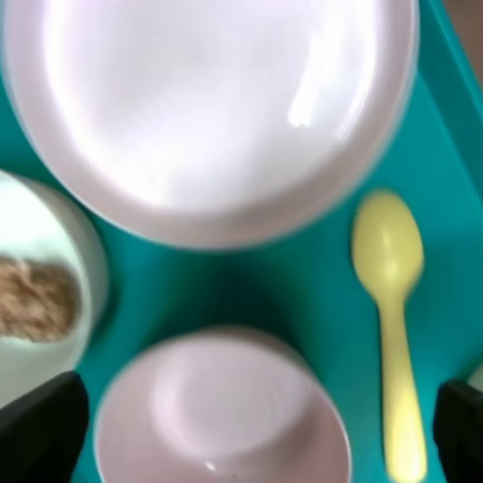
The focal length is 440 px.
Query: Along the gripper frame's vertical axis, how far is the round pale plate at (209, 108) from where the gripper points, in millimetres?
Result: up 38 millimetres
Query: Left or right: which way must the jaws travel to line up with the round pale plate at (209, 108)?
Result: left
Query: Tell me the along-axis distance from the gripper's tips to the round pale plate at (209, 108). [millimetres]
Result: 148 millimetres
